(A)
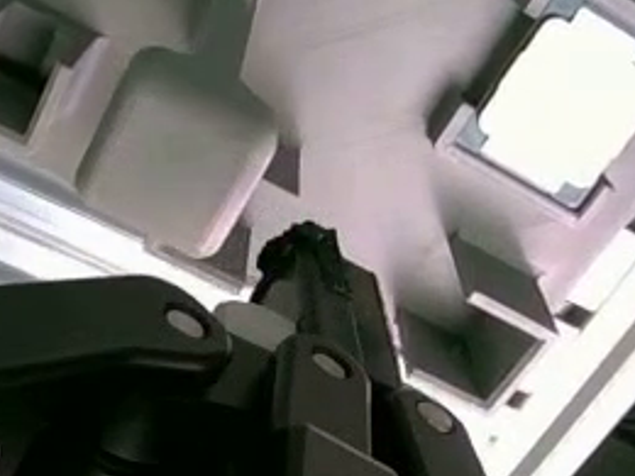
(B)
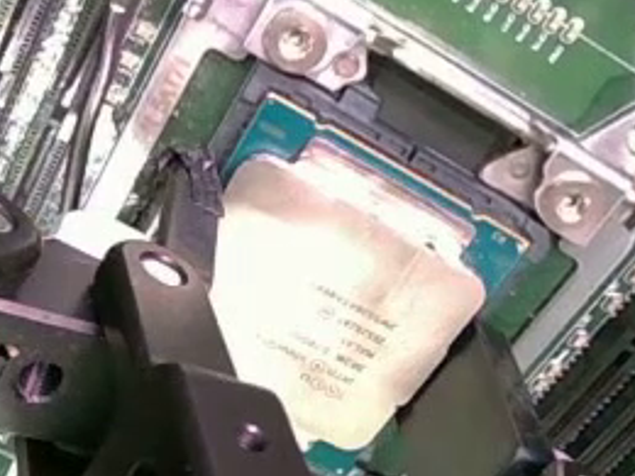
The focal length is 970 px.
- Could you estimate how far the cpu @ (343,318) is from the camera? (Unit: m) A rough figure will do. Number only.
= 0.15
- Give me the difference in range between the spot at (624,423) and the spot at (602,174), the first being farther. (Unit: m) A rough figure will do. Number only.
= 0.02
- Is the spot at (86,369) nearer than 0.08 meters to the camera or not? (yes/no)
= No.
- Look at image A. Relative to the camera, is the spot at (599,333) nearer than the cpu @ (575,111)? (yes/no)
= No.
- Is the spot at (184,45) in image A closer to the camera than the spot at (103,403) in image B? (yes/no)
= No.
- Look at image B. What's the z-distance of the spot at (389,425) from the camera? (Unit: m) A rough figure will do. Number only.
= 0.17
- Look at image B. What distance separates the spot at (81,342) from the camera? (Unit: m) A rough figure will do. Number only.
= 0.10
